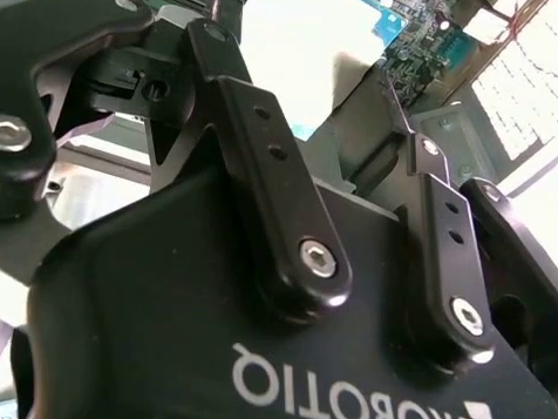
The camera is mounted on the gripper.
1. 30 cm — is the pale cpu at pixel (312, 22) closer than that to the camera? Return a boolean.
True
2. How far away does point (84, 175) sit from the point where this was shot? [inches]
I'd estimate 16.2 in.
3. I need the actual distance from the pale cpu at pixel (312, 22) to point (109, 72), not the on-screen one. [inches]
It comes to 2.7 in.
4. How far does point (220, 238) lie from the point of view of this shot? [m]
It's 0.064 m away.
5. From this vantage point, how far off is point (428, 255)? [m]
0.078 m from the camera.
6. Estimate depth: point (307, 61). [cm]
13.9 cm, roughly.
